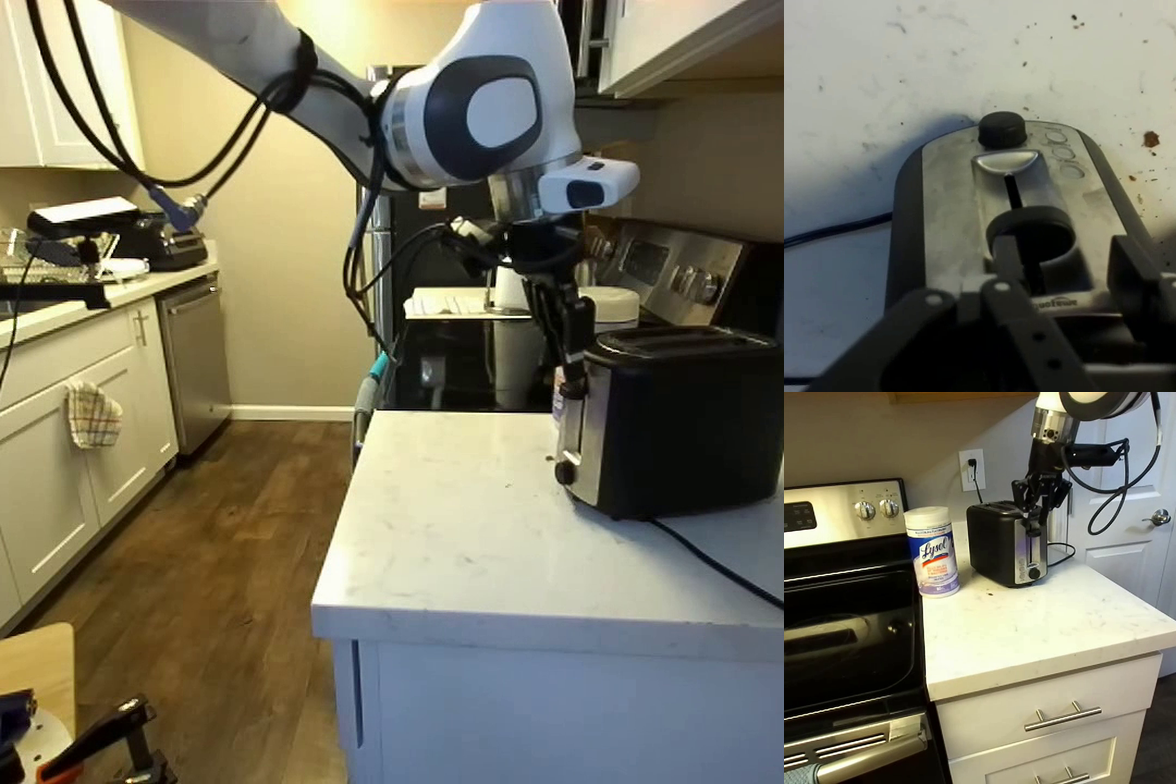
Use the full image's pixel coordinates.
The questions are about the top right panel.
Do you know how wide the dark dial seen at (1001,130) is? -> I'd say 2.7 cm.
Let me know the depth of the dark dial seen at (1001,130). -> The dark dial seen at (1001,130) sits about 25.9 cm away.
